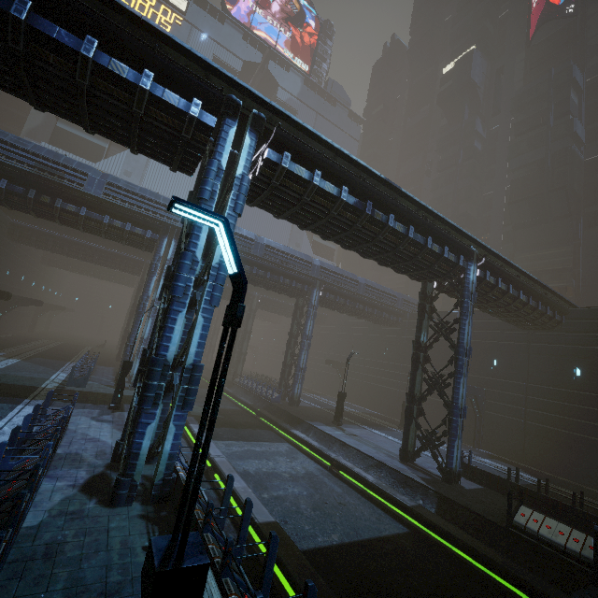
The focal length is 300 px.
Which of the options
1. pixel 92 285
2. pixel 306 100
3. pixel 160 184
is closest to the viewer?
pixel 160 184

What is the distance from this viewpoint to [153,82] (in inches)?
329

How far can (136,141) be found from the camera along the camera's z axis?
32.1 feet

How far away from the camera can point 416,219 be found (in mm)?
13656

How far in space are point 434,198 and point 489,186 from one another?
314 inches

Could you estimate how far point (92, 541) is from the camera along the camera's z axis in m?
6.10

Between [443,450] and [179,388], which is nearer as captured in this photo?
[179,388]

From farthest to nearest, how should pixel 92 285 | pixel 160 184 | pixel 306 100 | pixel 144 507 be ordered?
pixel 92 285
pixel 306 100
pixel 160 184
pixel 144 507

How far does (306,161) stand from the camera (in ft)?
35.8

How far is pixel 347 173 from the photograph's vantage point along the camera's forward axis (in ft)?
38.1

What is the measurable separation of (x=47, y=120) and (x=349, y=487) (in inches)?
2259

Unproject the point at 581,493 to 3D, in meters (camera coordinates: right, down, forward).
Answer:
(11.98, 8.26, 12.67)

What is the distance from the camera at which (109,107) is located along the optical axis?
27.7ft

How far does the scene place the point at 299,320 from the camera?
2945cm

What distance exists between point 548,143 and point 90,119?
4949 cm

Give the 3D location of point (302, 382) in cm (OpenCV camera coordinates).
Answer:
(30, 774, 2767)

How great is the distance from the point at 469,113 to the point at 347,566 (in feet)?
213

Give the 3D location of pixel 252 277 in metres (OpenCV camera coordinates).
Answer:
(-4.06, -1.85, 26.27)

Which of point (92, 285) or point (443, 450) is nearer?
point (443, 450)

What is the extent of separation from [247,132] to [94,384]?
63.7 ft

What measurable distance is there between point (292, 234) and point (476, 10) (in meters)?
52.2

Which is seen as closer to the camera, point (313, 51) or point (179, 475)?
point (179, 475)

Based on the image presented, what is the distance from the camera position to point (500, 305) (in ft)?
62.8
